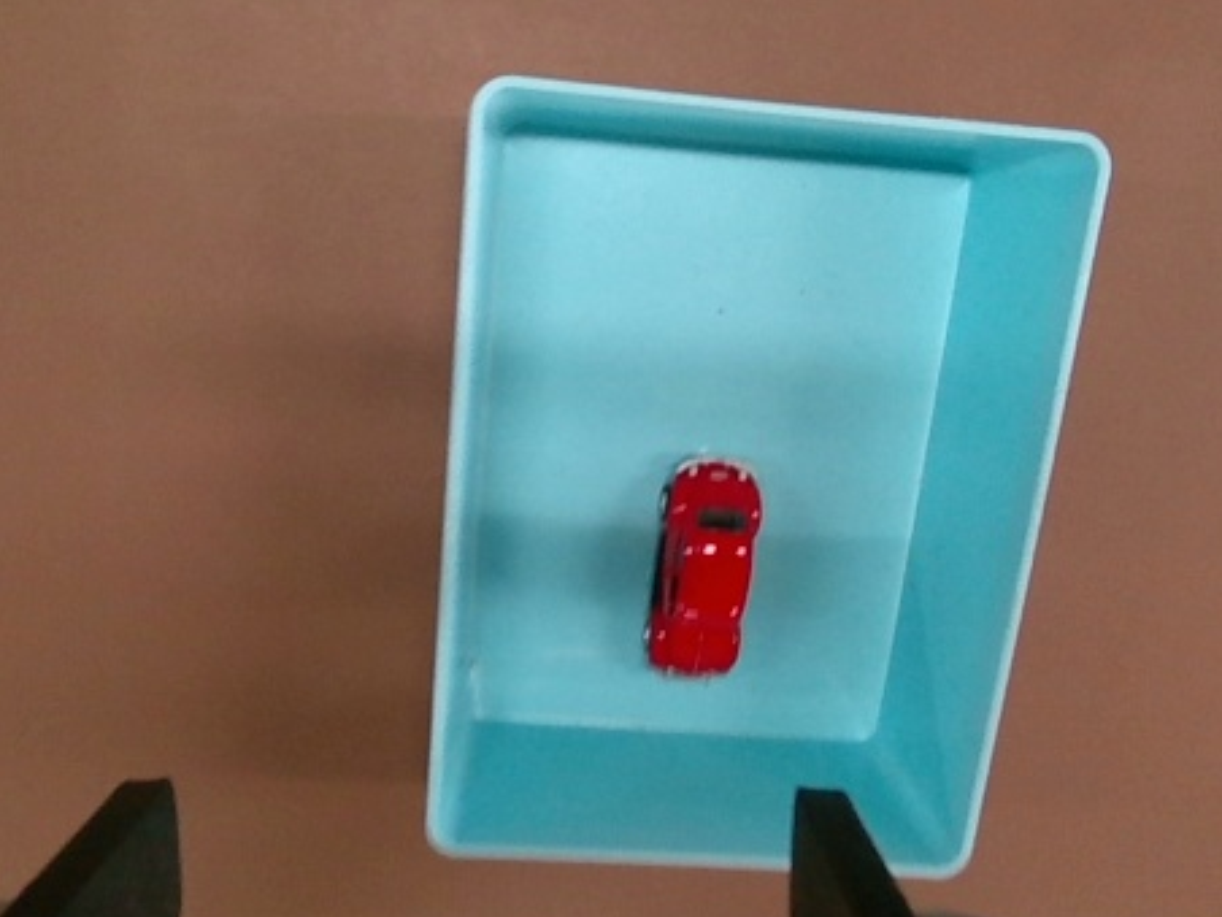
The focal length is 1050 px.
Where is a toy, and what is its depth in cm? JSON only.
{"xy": [706, 566], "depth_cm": 46.3}
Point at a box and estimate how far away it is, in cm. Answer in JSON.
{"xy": [1017, 458], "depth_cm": 43.8}
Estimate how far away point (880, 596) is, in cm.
53.6
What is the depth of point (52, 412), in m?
0.492
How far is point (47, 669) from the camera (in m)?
0.522
